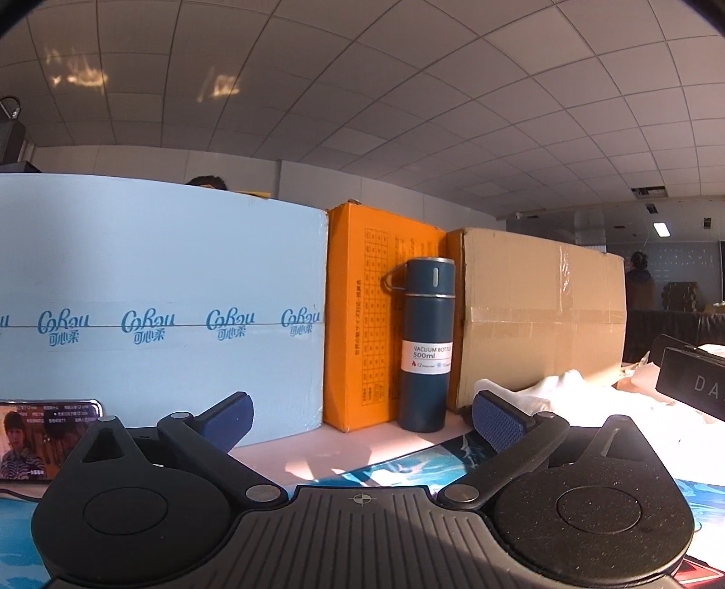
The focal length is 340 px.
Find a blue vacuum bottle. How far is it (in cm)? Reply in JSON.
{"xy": [426, 344], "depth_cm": 40.8}
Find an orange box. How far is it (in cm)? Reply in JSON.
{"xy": [367, 317], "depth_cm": 42.3}
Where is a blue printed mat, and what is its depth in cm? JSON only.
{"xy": [408, 471], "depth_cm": 30.4}
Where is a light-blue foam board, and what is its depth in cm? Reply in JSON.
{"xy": [158, 317], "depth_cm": 27.4}
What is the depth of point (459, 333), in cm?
48.0
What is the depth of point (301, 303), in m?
0.387
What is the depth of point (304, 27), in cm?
163.1
